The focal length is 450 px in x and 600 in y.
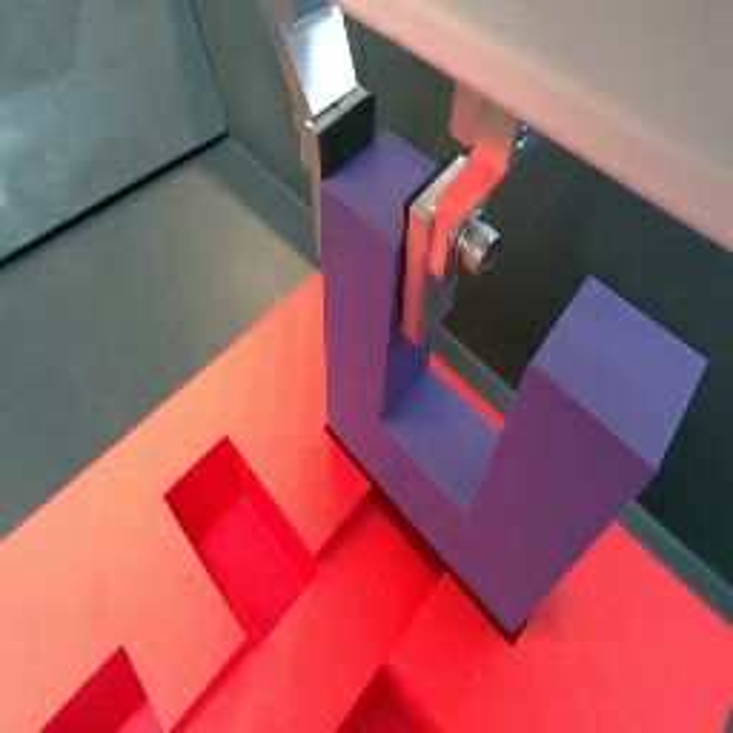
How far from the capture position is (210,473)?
0.21m

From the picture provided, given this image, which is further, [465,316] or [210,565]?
[465,316]

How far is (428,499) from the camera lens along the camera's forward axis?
17.4 cm

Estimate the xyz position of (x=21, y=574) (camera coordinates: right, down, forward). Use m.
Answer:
(-0.134, 0.062, 0.176)

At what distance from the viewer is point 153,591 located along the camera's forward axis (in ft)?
0.57

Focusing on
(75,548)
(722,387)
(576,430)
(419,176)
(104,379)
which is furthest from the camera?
(104,379)

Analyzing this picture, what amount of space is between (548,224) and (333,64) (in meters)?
0.17

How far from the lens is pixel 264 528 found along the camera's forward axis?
234mm

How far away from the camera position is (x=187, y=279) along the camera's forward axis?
0.33 metres

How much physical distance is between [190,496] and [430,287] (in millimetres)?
141

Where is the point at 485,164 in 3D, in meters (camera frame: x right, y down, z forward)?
(0.031, -0.037, 0.109)

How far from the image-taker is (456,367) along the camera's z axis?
296mm

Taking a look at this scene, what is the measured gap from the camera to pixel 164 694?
0.16m

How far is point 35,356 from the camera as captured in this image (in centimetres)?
29.7

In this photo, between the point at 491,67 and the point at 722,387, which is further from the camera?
the point at 722,387

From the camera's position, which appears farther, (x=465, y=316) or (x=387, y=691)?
(x=465, y=316)

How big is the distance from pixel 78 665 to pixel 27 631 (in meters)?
0.02

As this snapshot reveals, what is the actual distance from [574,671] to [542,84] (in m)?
0.16

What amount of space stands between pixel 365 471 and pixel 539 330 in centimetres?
13.3

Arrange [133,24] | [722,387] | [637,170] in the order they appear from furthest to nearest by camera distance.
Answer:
[133,24] > [722,387] > [637,170]

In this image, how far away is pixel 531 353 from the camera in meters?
0.28

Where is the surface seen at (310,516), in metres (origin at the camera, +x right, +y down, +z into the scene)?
(-0.020, 0.048, 0.190)

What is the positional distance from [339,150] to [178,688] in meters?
0.15
